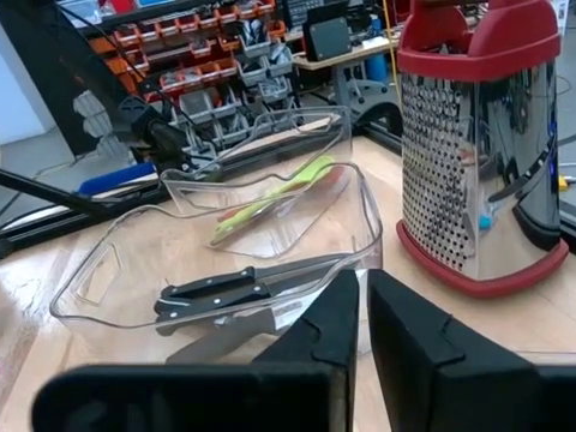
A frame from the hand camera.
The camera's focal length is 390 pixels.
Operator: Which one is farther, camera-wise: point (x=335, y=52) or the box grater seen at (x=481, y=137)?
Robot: point (x=335, y=52)
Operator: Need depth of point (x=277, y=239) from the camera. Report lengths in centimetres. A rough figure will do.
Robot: 51 centimetres
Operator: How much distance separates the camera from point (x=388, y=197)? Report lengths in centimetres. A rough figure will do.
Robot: 53 centimetres
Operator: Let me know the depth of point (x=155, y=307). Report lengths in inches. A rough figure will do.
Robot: 17 inches
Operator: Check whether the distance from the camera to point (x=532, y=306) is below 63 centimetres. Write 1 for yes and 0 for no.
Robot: 1
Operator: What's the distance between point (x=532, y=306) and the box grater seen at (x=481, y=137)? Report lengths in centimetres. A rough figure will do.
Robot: 15 centimetres
